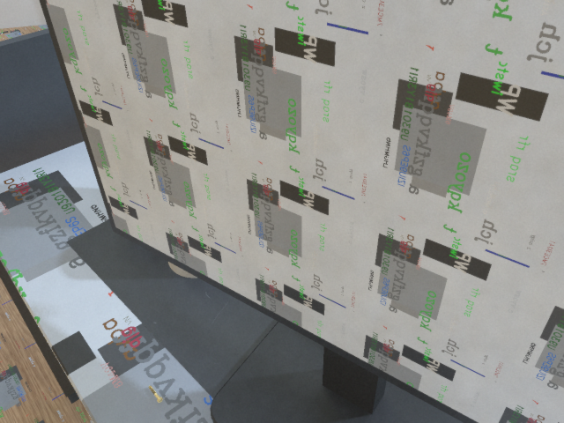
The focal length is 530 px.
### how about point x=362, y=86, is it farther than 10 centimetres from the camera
yes

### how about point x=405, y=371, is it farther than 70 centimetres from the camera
no

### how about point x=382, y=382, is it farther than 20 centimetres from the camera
yes

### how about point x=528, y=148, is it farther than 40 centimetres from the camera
no

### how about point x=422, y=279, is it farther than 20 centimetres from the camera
yes

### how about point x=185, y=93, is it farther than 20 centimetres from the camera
yes

